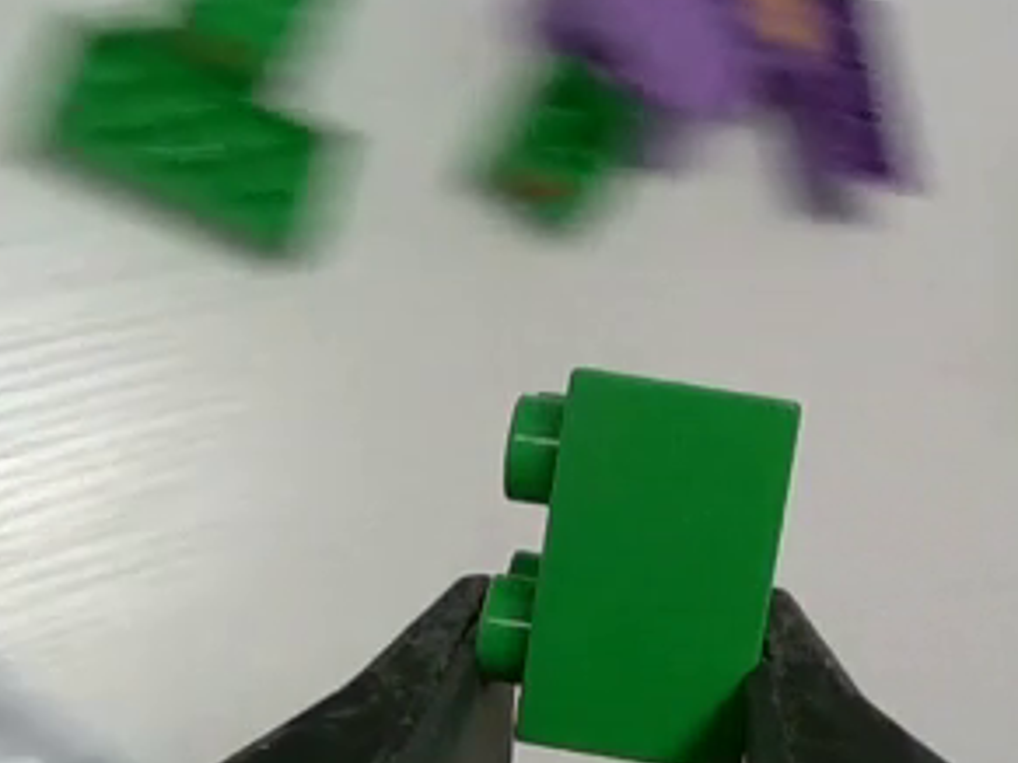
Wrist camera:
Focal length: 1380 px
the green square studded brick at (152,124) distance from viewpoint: 30.0 cm
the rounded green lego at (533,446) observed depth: 11.7 cm
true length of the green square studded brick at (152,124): 5.8 cm
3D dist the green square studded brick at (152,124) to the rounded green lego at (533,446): 22.3 cm
